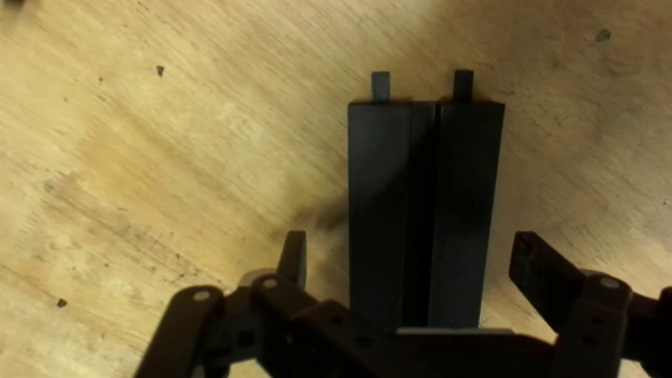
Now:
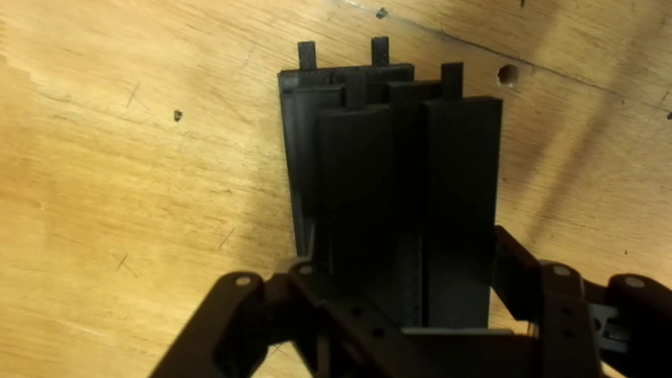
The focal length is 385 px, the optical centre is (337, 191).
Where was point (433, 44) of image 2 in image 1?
out of view
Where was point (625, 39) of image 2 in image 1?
out of view
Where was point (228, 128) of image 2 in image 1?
out of view
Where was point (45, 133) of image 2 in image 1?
out of view
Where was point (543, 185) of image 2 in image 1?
out of view
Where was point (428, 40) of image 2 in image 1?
out of view
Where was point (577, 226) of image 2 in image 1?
out of view
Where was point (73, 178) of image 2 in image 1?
out of view
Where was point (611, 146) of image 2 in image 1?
out of view
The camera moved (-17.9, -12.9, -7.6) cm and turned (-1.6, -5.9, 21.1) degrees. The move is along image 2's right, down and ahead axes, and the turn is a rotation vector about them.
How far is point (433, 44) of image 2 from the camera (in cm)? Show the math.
In image 1: out of view, so can't triangulate
Depth by eye ~ 18.4 cm
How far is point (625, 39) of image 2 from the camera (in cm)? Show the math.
In image 1: out of view, so can't triangulate
Depth by eye ~ 18.3 cm
